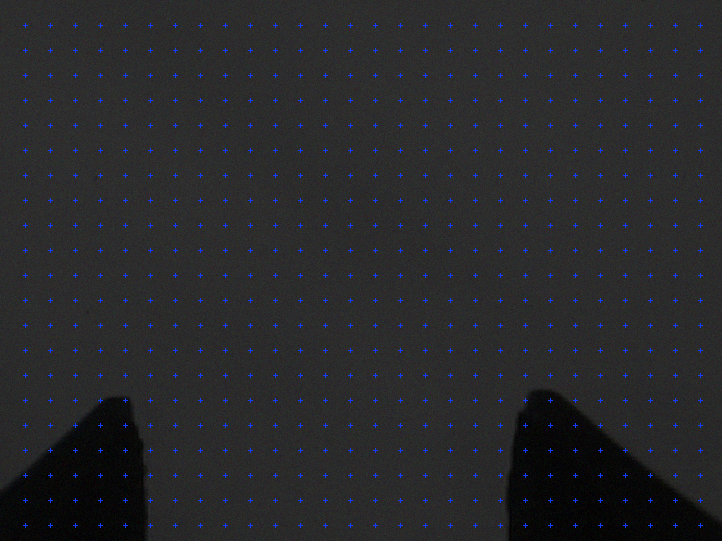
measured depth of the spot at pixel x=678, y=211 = 358 mm
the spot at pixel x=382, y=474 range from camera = 359 mm
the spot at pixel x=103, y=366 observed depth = 345 mm
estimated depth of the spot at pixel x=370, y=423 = 356 mm
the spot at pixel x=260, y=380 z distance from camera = 351 mm
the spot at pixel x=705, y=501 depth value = 371 mm
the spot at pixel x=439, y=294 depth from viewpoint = 354 mm
